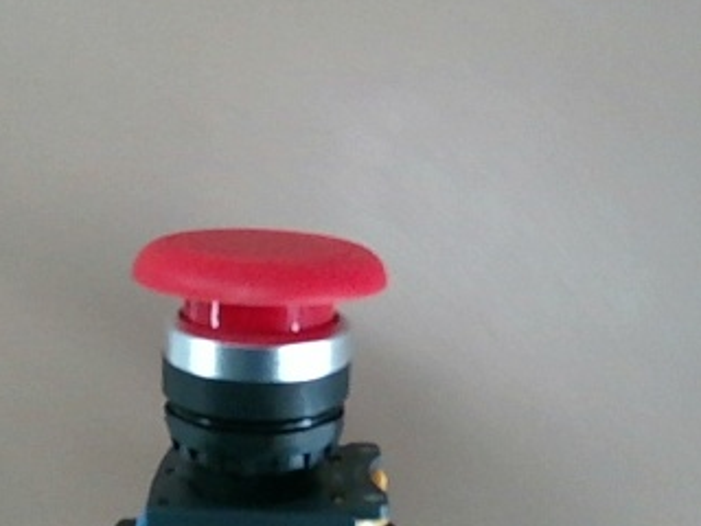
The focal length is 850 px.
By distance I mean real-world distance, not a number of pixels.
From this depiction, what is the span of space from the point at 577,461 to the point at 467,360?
73 mm

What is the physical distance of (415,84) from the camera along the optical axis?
16.66 inches

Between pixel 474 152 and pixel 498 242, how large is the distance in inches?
1.81

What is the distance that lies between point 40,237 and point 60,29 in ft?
0.354

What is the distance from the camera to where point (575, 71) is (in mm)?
420

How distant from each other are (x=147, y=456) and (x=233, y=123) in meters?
0.176

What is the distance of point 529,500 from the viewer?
422mm

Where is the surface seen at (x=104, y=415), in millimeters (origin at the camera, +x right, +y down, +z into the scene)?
(-127, 78, 432)

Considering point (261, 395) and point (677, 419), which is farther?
point (677, 419)

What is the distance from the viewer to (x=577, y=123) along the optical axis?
1.377ft

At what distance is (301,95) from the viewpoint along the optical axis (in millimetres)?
426

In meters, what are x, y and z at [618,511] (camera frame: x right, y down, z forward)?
(0.131, 0.122, 0.420)

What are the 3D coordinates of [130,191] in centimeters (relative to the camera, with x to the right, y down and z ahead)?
(-11.3, -3.7, 43.0)

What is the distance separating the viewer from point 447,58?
0.422m

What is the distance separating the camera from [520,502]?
422mm

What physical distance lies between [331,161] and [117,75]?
0.119m

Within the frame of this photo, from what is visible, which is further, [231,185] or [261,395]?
[231,185]

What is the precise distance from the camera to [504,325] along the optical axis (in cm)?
42.2

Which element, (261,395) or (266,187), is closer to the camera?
(261,395)

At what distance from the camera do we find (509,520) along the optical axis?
1.387 feet

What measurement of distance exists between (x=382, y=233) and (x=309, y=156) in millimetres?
53
